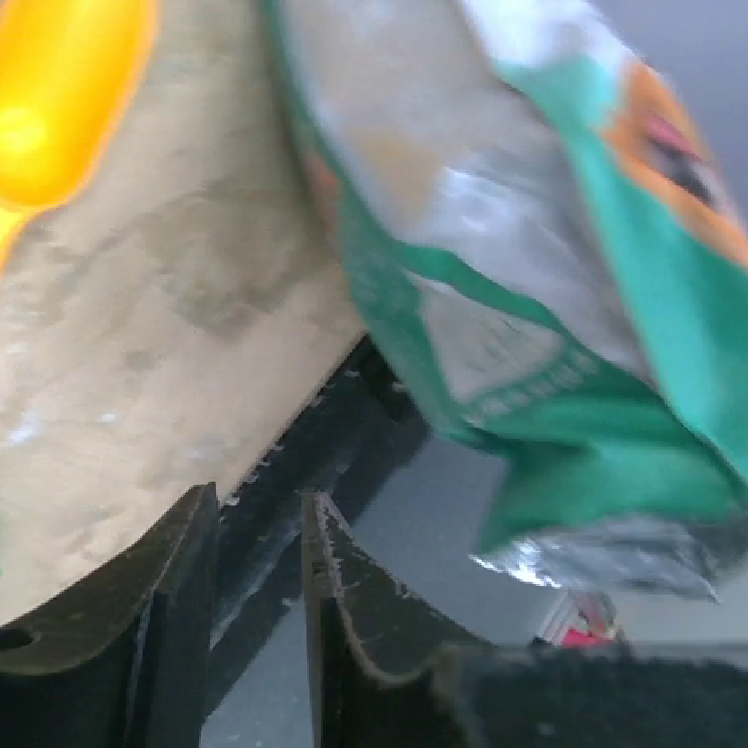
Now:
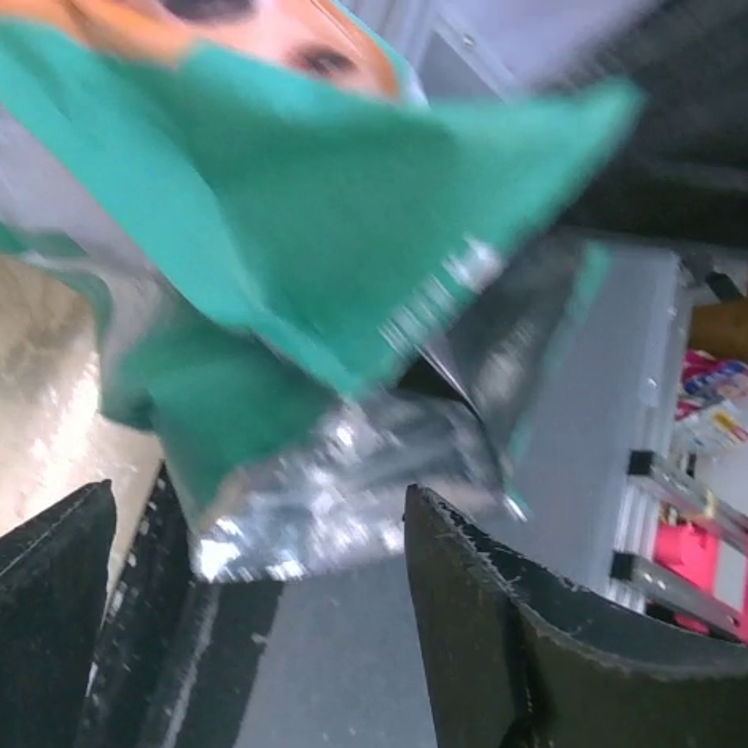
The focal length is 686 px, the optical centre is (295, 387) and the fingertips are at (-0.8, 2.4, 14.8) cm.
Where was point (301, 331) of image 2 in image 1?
[731, 450]
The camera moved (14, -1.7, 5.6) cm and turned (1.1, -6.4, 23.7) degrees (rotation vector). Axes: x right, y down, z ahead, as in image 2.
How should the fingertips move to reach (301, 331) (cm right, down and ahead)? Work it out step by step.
Same point in image 1: (731, 450)
Lens distortion: small
With the camera's turn undone = (731, 450) rotated by (-1.1, 6.4, -23.7) degrees = (835, 257)
Shift in x = 835 - 301 = 534 px
Pixels from centre = 835 - 295 = 540 px
Depth = (focal length * move right - pixels from centre * move ahead) / shift = (686 * 14 - 540 * 5.6) / 534 = (9604 - 3024) / 534 = 6580 / 534 = 12.3 cm
Right of the camera = (x - centre x) * depth / focal length = (301 - 295) * 12.3 / 686 = 0.1 cm
Down from the camera = (y - centre y) * depth / focal length = (331 - 387) * 12.3 / 686 = -1.0 cm
Offset = (right, down, depth) - fingertips = (0.1, -1.0, 12.3) - (-0.8, 2.4, 14.8) = (0.9, -3.4, -2.5) cm
Between the fingers? no
